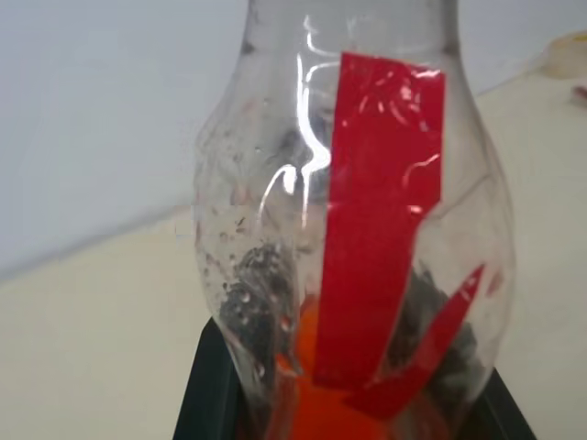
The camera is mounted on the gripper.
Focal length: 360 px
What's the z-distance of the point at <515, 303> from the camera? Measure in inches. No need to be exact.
It's about 10 inches away.

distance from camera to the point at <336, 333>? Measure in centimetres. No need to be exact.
Maybe 6 centimetres.

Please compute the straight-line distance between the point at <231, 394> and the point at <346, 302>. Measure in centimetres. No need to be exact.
About 3 centimetres apart.

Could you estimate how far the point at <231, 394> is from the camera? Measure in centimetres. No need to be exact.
About 6 centimetres from the camera.

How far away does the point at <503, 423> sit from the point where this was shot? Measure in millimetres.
65 millimetres or so.

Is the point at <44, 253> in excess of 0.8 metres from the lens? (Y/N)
N

